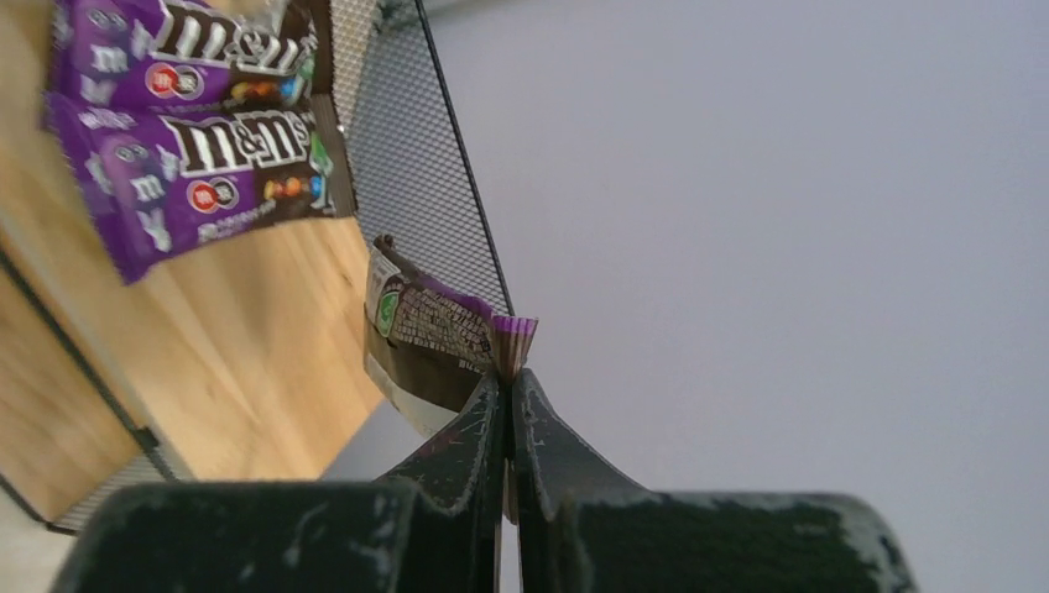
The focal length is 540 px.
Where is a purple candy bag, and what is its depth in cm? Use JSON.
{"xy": [162, 56], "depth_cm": 18.7}
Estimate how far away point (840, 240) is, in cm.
38.9
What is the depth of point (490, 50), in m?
0.60
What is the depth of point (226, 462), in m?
0.23
